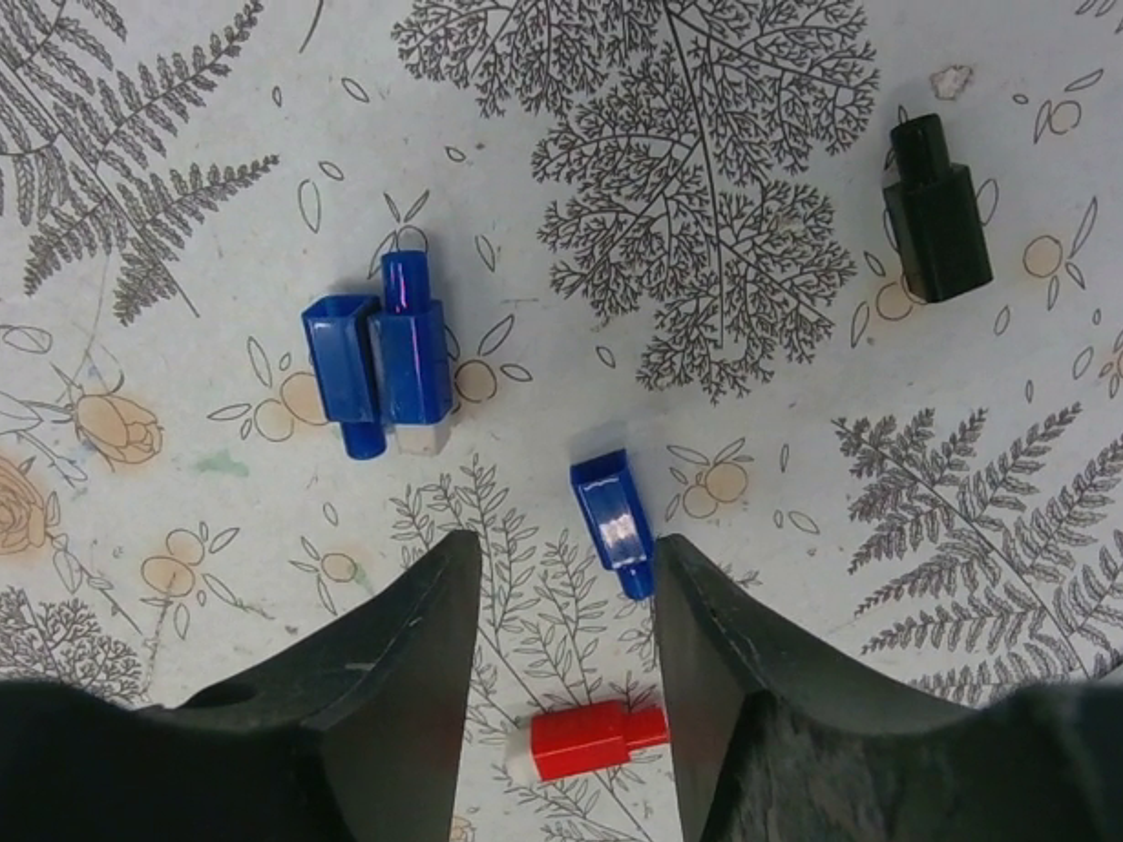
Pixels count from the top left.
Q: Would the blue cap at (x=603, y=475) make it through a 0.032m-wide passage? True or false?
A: true
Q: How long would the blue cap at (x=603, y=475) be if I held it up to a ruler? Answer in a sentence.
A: Along its longest axis, the blue cap at (x=603, y=475) measures 3.4cm.
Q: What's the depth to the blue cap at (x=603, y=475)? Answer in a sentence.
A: In this image, the depth of the blue cap at (x=603, y=475) is roughly 17.1cm.
